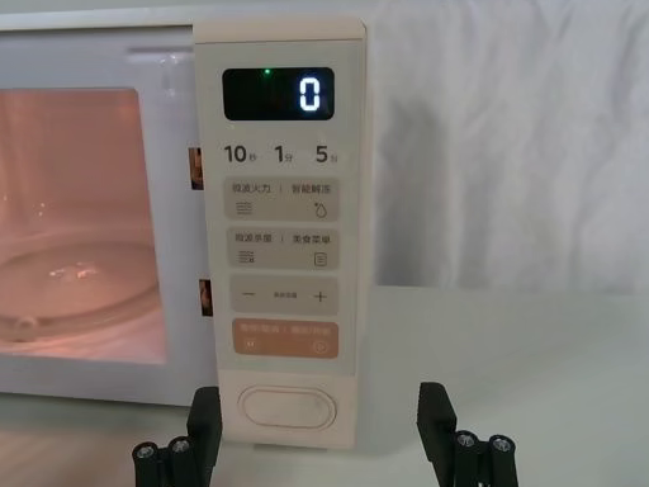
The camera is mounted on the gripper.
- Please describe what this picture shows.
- A light-coloured microwave with its door ajar and its interior lit stands before a pale, wrinkled backdrop, with two black gripper fingers in the foreground.
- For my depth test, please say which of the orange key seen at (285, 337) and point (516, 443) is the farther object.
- Point (516, 443).
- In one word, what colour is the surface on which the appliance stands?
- White
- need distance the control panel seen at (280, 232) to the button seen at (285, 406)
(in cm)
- 10.9 cm.
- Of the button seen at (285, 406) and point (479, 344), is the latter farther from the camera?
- Yes.
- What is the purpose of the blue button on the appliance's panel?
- No button is blue; one is orange.
